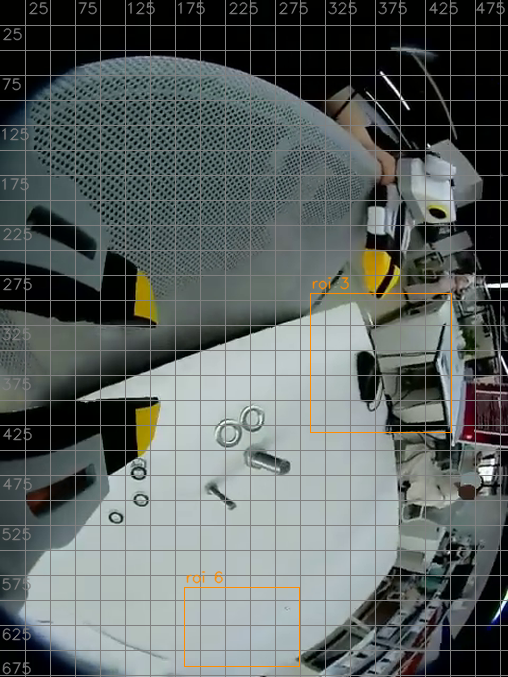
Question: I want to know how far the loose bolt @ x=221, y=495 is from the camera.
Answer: 211 millimetres.

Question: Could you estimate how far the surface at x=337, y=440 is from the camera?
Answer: 379 millimetres.

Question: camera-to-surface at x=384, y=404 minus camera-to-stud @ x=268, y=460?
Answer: 266 millimetres.

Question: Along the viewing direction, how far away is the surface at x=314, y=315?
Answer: 400 millimetres.

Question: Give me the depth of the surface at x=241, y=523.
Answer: 252 millimetres.

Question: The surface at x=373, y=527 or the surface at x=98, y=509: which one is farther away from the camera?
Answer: The surface at x=373, y=527.

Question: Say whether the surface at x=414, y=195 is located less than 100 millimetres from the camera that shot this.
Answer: No.

